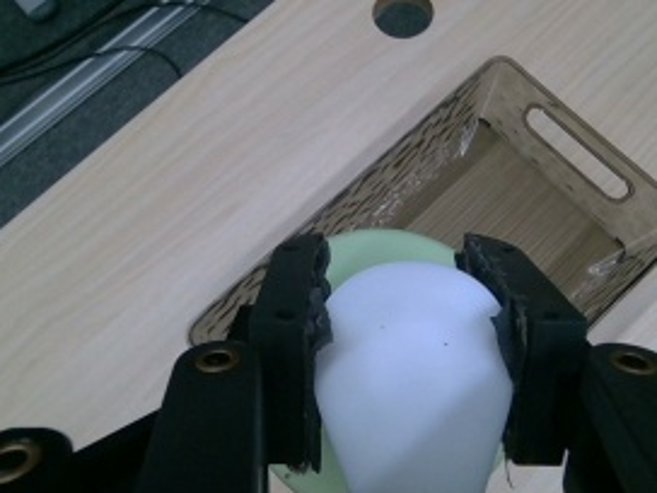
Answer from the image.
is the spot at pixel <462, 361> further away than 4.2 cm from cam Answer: yes
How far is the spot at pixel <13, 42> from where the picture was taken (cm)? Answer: Around 131.6 cm.
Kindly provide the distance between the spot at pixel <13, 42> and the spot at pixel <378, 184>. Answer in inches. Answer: About 52.7 in apart.
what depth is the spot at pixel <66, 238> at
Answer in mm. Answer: Looks like 411 mm.
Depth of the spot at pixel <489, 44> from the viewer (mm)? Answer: 418 mm.
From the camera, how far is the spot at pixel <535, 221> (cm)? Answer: Roughly 37.6 cm from the viewpoint.
